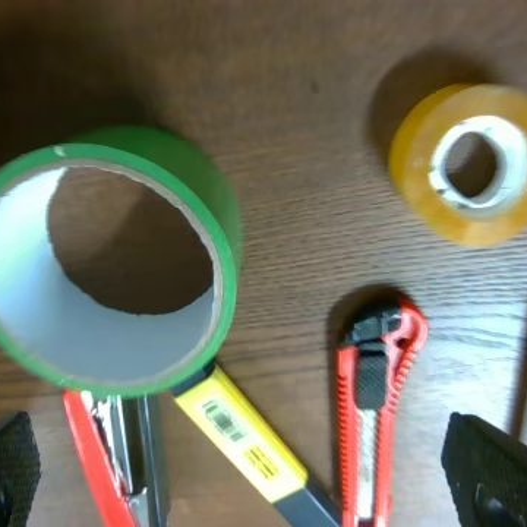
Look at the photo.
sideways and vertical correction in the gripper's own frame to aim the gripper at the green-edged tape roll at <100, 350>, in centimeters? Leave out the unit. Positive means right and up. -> -5.6, -3.5
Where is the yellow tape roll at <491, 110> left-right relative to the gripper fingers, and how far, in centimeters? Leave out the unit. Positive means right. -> +8.2
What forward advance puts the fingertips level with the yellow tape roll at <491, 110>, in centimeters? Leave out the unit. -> 9.3
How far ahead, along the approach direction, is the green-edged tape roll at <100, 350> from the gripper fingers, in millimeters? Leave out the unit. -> 79
